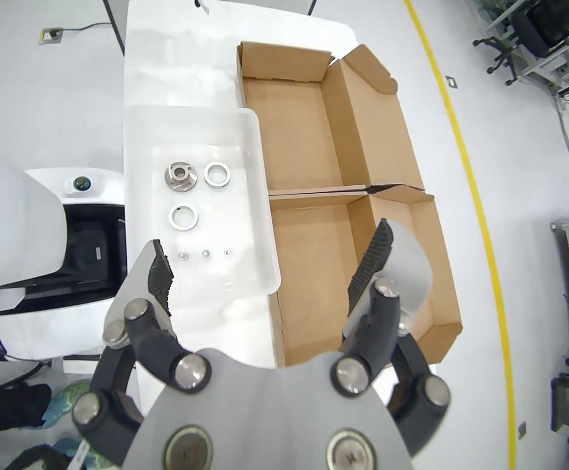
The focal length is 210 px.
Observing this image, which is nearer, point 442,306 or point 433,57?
point 442,306

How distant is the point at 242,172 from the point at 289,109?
0.641ft

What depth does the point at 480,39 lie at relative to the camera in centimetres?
204.9

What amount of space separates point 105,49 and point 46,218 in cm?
129.4

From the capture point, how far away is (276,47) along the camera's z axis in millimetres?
427

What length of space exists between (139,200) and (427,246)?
2.132 ft

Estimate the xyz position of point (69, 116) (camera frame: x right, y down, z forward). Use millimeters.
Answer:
(-965, -531, 969)

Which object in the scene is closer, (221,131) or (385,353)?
(385,353)

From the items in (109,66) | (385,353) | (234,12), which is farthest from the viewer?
(109,66)

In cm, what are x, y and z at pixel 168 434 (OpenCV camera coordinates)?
(-2.4, 4.7, 4.7)

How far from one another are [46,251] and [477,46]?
368.3cm

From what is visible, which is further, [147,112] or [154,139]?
[154,139]

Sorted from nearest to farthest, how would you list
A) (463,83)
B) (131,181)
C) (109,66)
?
(131,181) < (109,66) < (463,83)

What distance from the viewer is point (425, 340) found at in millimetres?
425

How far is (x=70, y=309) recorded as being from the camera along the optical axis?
58.1 cm

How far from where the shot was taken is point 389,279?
0.084 meters

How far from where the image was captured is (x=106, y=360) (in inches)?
2.88

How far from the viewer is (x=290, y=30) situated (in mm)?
537

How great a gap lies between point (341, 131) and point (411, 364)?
50.0 centimetres

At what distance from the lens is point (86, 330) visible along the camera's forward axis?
0.592m

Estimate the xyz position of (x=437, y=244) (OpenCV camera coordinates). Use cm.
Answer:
(41.8, 4.3, 51.8)

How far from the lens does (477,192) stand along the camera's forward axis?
1614 millimetres

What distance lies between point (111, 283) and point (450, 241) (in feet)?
6.506
